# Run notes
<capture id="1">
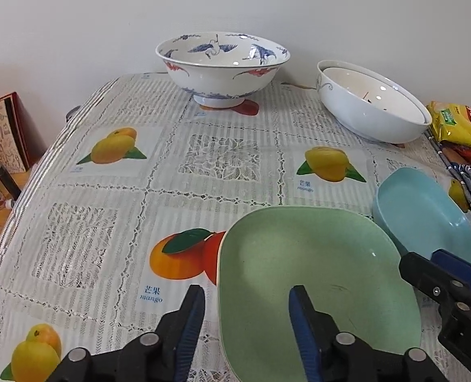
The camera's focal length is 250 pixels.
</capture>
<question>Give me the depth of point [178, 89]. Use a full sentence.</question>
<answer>From where the picture was taken, point [178, 89] is about 36.8 cm away.</answer>
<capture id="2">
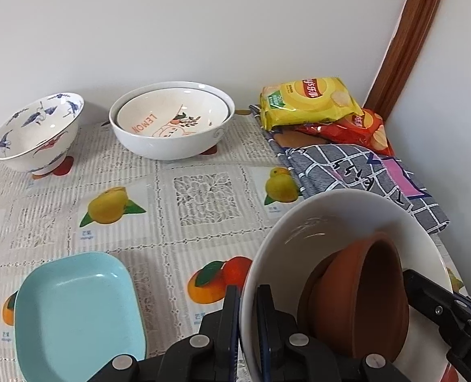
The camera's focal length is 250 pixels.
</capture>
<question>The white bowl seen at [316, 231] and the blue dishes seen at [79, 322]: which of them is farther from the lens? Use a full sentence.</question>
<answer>Comparing how far the white bowl seen at [316, 231] and the blue dishes seen at [79, 322] are from the camera, the farther is the blue dishes.</answer>
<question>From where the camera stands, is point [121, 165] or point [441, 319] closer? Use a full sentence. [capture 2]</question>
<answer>Checking point [121, 165] against point [441, 319], the one with less depth is point [441, 319].</answer>
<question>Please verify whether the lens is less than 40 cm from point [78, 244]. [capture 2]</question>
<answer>Yes</answer>
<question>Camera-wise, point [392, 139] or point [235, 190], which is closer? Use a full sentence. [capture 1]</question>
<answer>Checking point [392, 139] against point [235, 190], the one with less depth is point [235, 190].</answer>
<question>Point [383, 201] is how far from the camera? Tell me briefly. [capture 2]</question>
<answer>Point [383, 201] is at a depth of 11.5 cm.</answer>
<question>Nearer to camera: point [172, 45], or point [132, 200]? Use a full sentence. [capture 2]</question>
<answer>Of point [172, 45] and point [132, 200], nearest the camera position is point [132, 200].</answer>
